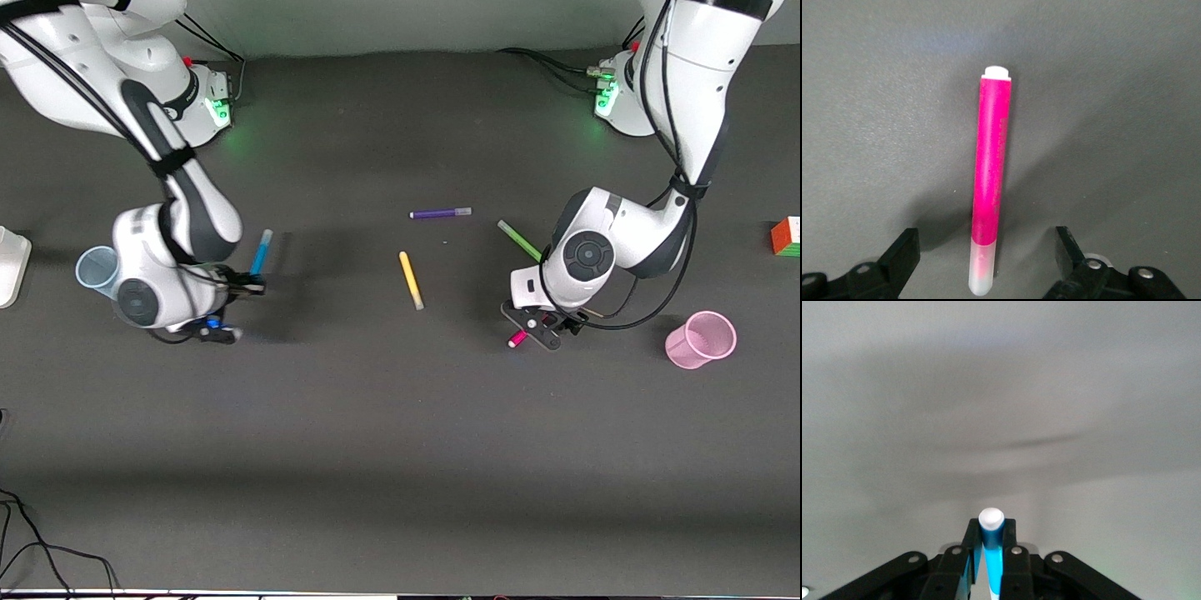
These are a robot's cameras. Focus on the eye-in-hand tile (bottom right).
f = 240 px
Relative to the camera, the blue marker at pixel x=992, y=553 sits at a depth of 153 millimetres.
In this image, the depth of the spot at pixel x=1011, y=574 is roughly 93 millimetres.
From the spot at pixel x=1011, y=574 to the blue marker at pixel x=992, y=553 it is 63 millimetres.
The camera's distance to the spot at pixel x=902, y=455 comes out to 199 millimetres.
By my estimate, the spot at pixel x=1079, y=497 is 226 millimetres from the camera.
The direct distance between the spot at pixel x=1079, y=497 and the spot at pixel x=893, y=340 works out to 195 millimetres.
